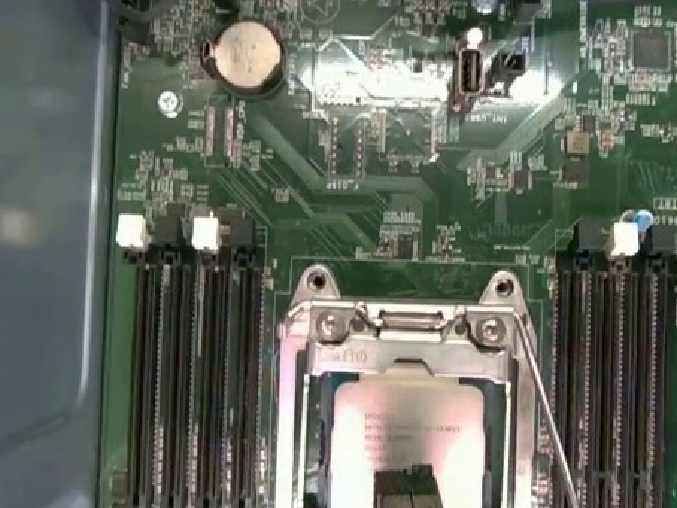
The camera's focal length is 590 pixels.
**Question:** Tell me the distance between the camera and point 297,5. [cm] No need to be exact. Return JSON.
**Answer:** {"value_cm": 18}

**Question:** Can you tell how far the locking lever at 556,441 is from the camera? [cm] No need to be exact. Return JSON.
**Answer:** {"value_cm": 17}

**Question:** does the camera sit more than 40 centimeters from the cpu cover at 298,441
Return JSON.
**Answer:** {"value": false}

**Question:** depth from camera for point 334,246
[cm] No need to be exact. Return JSON.
**Answer:** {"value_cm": 18}

**Question:** Checking: how far is point 261,411 from the locking lever at 556,441? [cm] No need to be exact. Return JSON.
**Answer:** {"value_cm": 9}

**Question:** How far is it from the cpu cover at 298,441 over to point 118,29? [cm] No need to be exact. Return JSON.
**Answer:** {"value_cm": 13}

**Question:** Camera distance of point 269,355? [cm] No need to be exact. Return JSON.
**Answer:** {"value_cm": 18}

